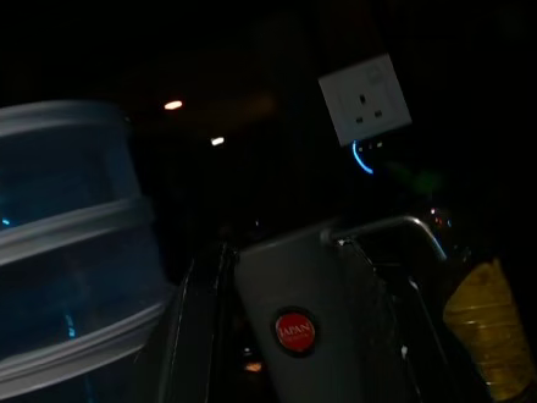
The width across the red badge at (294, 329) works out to 39 mm.
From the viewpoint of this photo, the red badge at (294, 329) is 443 mm away.
